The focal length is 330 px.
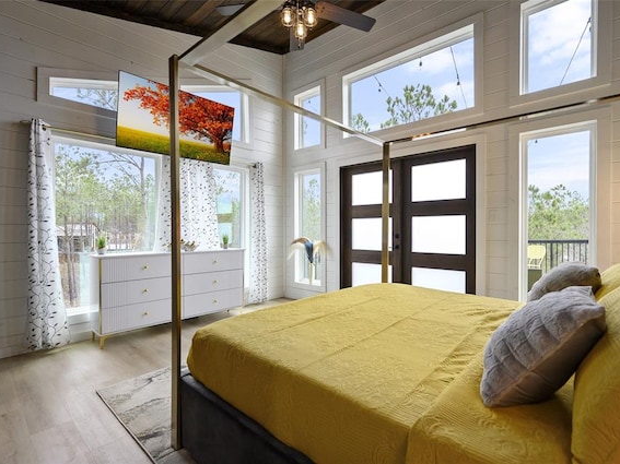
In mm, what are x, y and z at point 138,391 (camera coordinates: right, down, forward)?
(-1201, 1123, 2406)

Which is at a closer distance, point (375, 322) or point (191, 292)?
point (375, 322)

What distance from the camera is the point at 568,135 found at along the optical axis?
113 inches

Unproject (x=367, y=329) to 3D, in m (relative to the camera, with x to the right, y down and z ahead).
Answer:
(0.28, 0.47, 1.60)

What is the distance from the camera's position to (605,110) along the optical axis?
2.57 metres

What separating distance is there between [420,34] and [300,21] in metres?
1.88

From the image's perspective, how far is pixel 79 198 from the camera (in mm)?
3646

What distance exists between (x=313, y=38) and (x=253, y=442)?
203 inches

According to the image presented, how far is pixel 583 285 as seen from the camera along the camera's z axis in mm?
1495

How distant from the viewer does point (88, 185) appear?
370cm

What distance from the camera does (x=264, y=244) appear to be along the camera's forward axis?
16.3 ft

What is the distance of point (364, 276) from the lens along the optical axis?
15.1 ft

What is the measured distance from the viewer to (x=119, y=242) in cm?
388

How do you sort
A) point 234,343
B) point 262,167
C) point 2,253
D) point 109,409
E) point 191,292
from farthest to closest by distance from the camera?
point 262,167, point 191,292, point 2,253, point 109,409, point 234,343

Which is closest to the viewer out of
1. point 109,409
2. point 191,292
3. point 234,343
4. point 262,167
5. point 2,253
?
point 234,343

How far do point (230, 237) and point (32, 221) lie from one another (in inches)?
87.7

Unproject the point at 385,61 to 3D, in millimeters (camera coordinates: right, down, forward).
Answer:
(958, -2151, 4161)

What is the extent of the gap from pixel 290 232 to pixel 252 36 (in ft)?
9.50

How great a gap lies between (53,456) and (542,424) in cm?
221

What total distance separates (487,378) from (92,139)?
162 inches

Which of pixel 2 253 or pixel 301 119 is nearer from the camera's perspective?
pixel 2 253

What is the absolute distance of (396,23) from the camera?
394 centimetres
